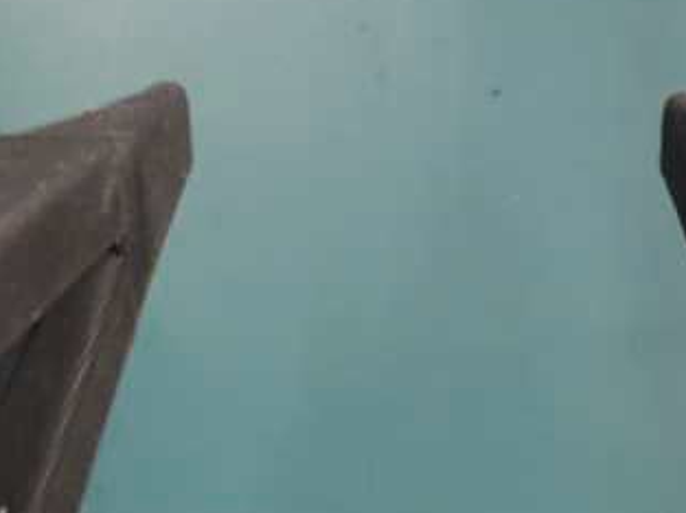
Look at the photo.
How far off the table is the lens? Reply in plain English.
It's 9.9 inches up.

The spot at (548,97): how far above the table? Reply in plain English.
It's 0.0 inches up.

